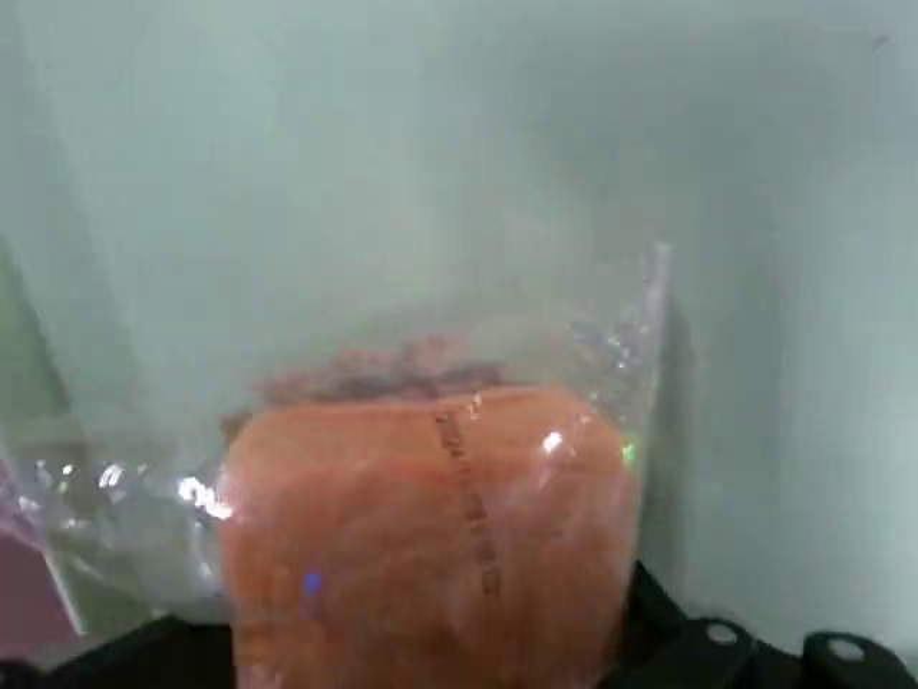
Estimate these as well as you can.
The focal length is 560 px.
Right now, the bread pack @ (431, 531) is 0.057 meters from the gripper tips.
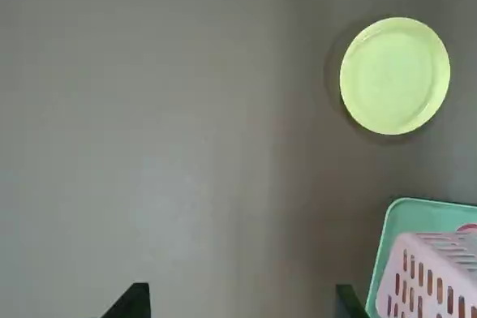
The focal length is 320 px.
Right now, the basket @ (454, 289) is 0.257 meters from the gripper tips.
